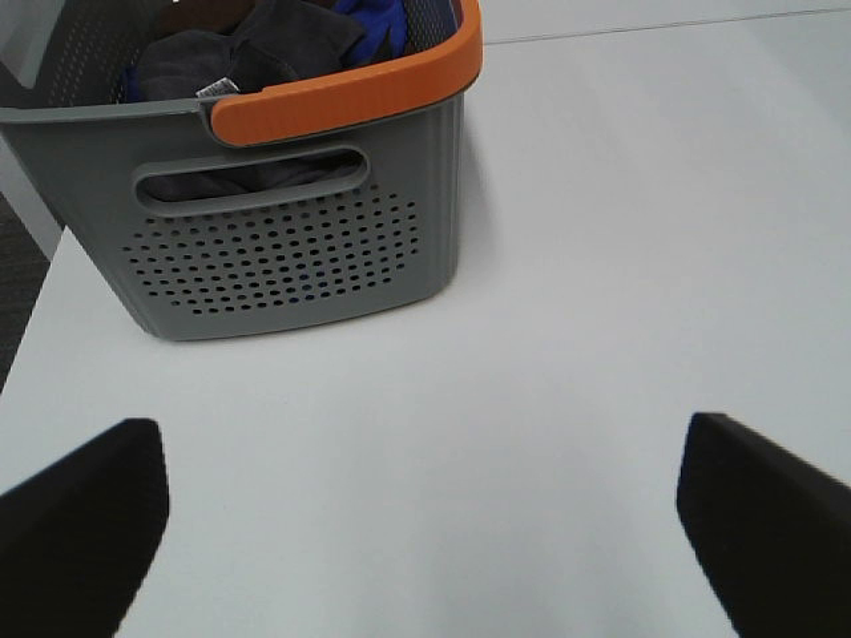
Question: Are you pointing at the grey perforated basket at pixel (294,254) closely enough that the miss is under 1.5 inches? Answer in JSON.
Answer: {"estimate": false}

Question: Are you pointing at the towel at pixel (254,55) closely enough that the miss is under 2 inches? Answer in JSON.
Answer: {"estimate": false}

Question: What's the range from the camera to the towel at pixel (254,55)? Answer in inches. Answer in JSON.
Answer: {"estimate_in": 19.4}

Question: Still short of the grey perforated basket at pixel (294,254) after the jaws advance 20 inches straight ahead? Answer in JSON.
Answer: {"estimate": false}

